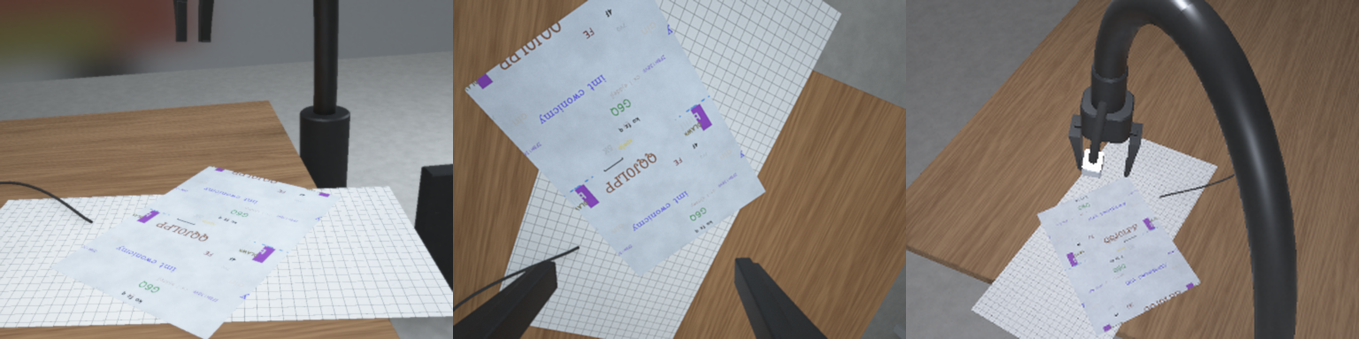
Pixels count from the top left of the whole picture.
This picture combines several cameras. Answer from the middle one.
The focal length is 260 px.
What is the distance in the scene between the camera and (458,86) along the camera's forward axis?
257mm

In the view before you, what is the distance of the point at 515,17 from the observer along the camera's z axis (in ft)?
0.815

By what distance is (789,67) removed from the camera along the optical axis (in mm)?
307

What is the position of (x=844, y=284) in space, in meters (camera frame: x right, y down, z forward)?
(0.274, 0.192, 0.427)

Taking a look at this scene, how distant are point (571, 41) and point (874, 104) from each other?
381mm

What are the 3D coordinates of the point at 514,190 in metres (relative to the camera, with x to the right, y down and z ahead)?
(-0.190, 0.024, 0.295)

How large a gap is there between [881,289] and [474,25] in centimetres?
67.8

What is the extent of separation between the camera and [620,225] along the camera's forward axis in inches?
12.92

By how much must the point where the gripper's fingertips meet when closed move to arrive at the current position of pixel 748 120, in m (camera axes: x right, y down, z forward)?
(0.098, -0.100, 0.220)

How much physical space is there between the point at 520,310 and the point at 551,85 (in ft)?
0.823

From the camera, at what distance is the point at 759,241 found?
1.225 feet

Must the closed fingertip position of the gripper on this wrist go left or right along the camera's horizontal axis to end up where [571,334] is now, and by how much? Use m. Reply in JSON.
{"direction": "left", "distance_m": 0.141}

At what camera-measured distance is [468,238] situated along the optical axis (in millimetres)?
302

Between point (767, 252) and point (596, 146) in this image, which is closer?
point (596, 146)

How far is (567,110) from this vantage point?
279mm

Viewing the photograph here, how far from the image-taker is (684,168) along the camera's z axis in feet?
1.053

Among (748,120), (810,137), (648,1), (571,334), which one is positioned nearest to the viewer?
(648,1)

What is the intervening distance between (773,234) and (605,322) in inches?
10.78

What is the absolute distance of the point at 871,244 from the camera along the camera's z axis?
16.23 inches

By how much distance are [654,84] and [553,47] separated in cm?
10.8

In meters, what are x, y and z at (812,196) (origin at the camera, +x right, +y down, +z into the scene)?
(0.191, 0.038, 0.366)

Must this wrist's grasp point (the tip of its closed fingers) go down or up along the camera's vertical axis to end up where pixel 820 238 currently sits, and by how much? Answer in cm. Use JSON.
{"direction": "down", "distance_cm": 6.6}

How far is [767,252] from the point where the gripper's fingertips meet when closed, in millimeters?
330

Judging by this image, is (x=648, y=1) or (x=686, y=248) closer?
(x=648, y=1)

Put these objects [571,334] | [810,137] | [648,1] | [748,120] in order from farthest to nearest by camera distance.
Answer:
[571,334]
[810,137]
[748,120]
[648,1]

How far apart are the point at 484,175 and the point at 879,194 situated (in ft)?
1.731
